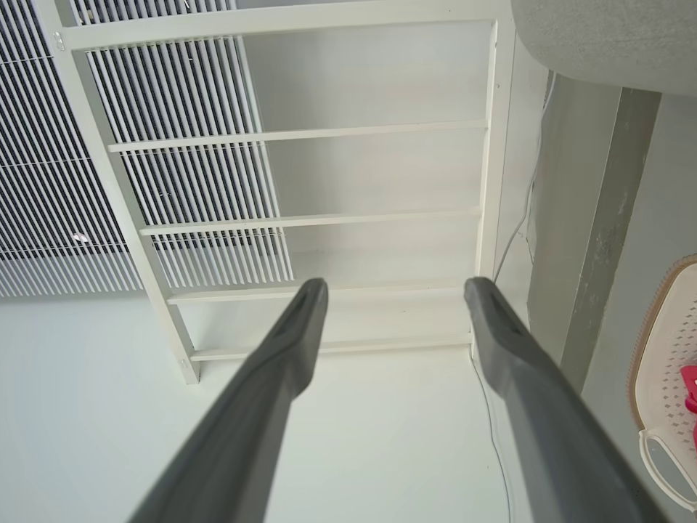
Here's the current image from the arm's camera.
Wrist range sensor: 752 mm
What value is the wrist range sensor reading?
752 mm
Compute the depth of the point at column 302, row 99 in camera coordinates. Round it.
97cm
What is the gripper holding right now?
Nothing, it's empty.
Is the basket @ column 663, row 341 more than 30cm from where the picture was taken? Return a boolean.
True
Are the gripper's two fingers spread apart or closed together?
Spread apart.
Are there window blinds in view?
Yes, there are.
